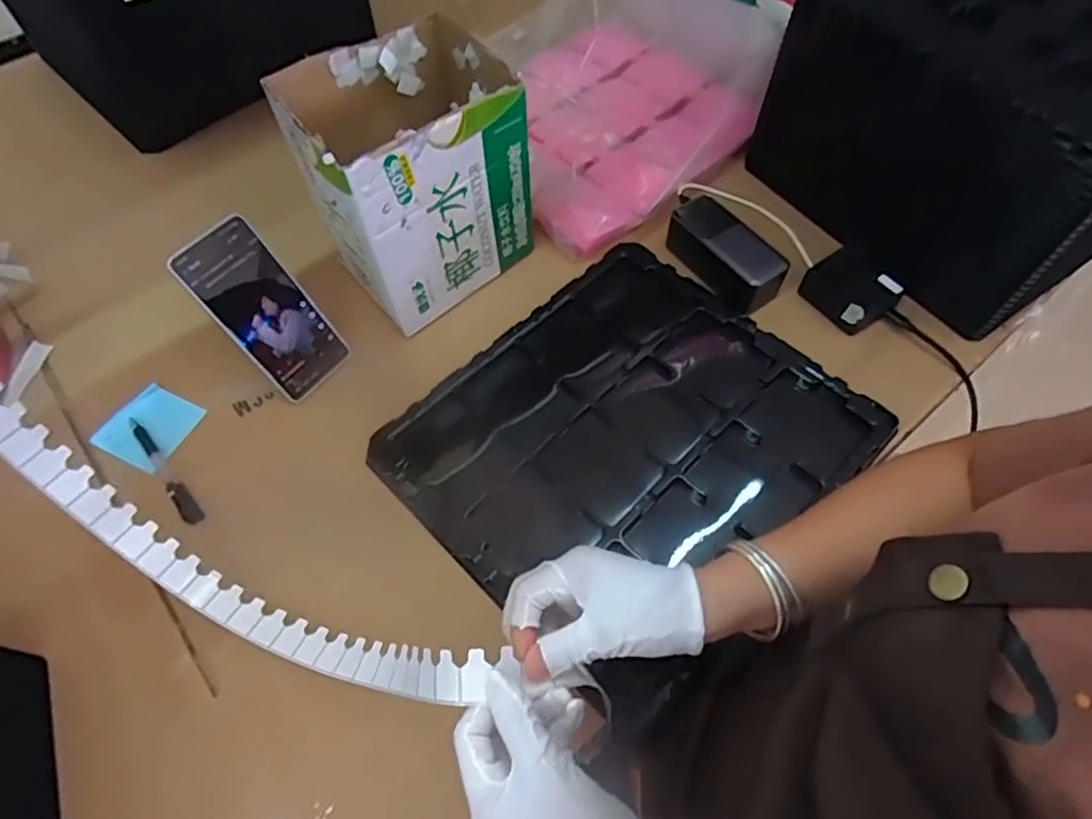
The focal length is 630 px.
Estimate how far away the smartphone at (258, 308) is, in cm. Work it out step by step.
Opposite edges: (200, 236), (323, 381)
Actual span across the line of sight ≈ 17.7 cm
Apparent span = √((323 − 200)² + (381 − 236)²) = 190 px
Depth = focal length × actual span / apparent span = 630 × 17.7 / 190 = 58.7 cm
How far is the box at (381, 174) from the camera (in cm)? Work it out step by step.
Opposite edges: (326, 50), (448, 312)
Actual span across the line of sight ≈ 28.4 cm
Apparent span = √((448 − 326)² + (312 − 50)²) = 289 px
Depth = focal length × actual span / apparent span = 630 × 28.4 / 289 = 61.9 cm
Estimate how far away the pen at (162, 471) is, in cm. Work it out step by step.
Opposite edges: (130, 421), (198, 523)
Actual span across the line of sight ≈ 11.3 cm
Apparent span = √((198 − 130)² + (523 − 421)²) = 123 px
Depth = focal length × actual span / apparent span = 630 × 11.3 / 123 = 57.9 cm
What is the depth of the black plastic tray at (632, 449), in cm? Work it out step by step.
Opposite edges: (478, 586), (790, 344)
Actual span across the line of sight ≈ 37.3 cm
Apparent span = √((790 − 478)² + (586 − 344)²) = 395 px
Depth = focal length × actual span / apparent span = 630 × 37.3 / 395 = 59.5 cm
